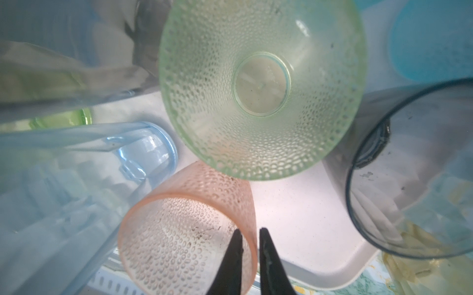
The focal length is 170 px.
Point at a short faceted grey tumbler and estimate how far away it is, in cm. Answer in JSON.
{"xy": [399, 163], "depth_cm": 14.6}
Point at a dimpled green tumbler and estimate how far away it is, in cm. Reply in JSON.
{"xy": [263, 64], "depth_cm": 13.1}
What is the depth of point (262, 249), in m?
0.079
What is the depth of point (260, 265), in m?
0.077
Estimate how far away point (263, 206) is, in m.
0.166
